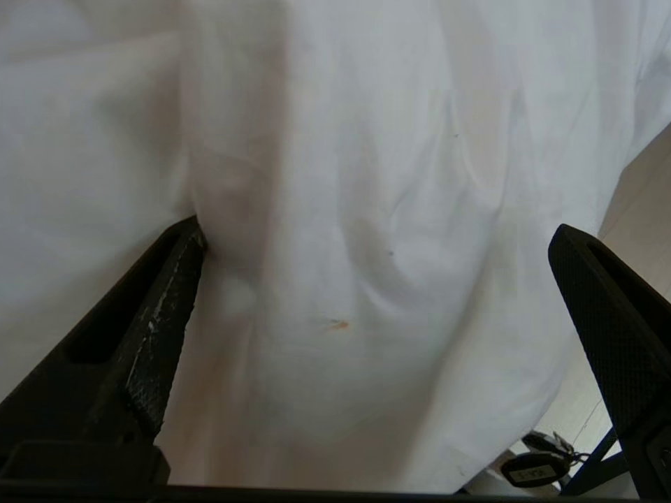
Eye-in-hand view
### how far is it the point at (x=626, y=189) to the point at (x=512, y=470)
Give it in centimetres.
102.0 centimetres

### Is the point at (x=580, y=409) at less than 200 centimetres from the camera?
yes

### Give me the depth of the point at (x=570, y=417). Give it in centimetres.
90.6 centimetres

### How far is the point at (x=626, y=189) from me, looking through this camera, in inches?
45.0 inches

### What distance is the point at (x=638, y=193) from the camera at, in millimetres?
1155 millimetres

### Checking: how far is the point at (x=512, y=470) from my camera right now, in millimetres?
387 millimetres

